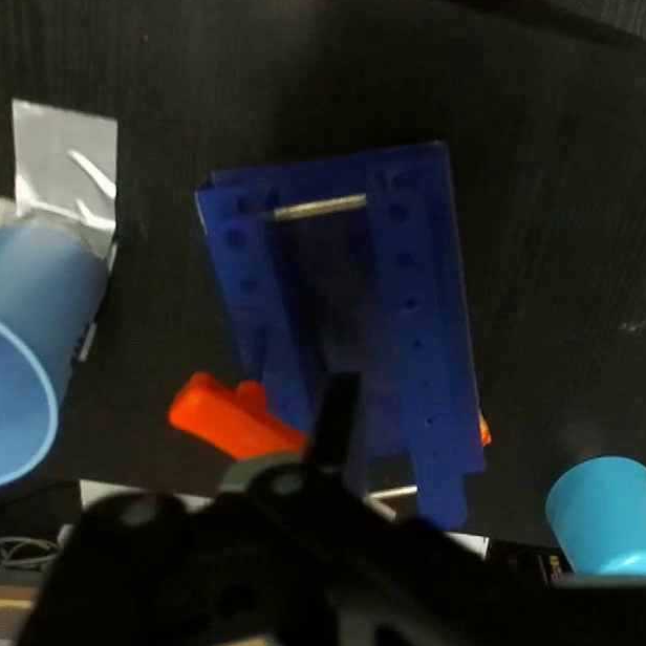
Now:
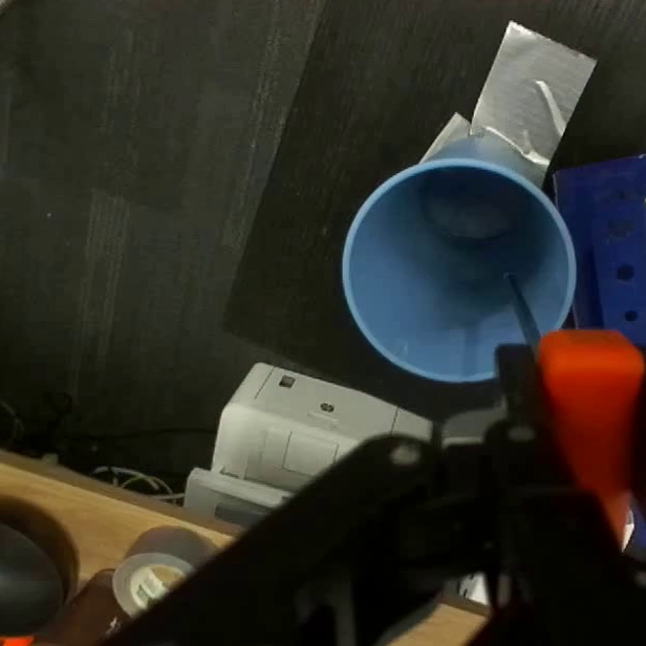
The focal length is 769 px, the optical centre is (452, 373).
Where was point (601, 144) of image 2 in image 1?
[159, 197]
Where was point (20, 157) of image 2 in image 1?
out of view
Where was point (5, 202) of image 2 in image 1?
out of view
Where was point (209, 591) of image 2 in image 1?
on the gripper
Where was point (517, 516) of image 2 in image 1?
on the gripper
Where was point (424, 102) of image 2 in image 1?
out of view
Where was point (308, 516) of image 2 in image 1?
on the gripper
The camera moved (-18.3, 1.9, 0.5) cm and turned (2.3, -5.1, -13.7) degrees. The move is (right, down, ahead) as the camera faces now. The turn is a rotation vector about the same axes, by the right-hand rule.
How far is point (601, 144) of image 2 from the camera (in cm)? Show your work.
In image 1: (159, 197)
Lens distortion: small
Corrected for the turn = (159, 197) rotated by (-2.3, 5.1, 13.7) degrees = (281, 179)
Shift in x = 281 − 601 = -320 px
Pixels from centre = 281 − 452 = -171 px
Depth = (focal length × move right − pixels from centre × move ahead) ÷ shift = (769 × (-18.3) − (-171) × 0.5) ÷ (-320) = (-14072.7 − (-85.5)) ÷ (-320) = -13987.2 ÷ (-320) = 43.7 cm
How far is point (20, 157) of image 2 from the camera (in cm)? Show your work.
In image 1: out of view, so can't triangulate
Estimated depth ≈ 108.6 cm
